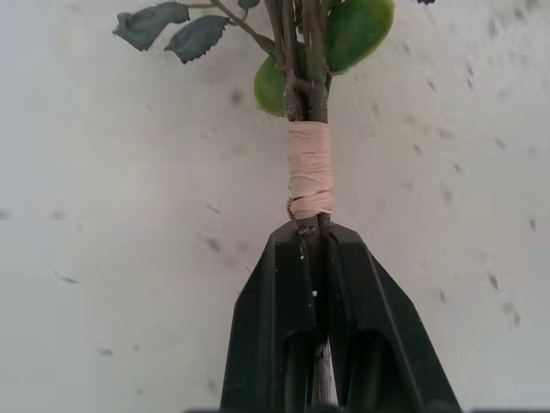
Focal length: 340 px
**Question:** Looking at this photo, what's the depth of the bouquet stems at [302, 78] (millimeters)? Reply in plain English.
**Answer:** Measured from the camera, the bouquet stems at [302, 78] is 94 millimeters away.

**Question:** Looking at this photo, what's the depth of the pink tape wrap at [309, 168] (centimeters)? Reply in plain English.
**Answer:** Relative to the camera, the pink tape wrap at [309, 168] sits at a depth of 9.3 centimeters.

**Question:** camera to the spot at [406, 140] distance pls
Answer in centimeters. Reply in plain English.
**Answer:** Measured from the camera, the spot at [406, 140] is 14.9 centimeters away.

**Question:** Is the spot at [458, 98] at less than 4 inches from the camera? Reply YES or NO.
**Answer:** NO

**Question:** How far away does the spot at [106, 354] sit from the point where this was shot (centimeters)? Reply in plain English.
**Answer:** Relative to the camera, the spot at [106, 354] sits at a depth of 12.5 centimeters.

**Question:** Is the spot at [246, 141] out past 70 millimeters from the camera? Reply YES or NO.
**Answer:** YES

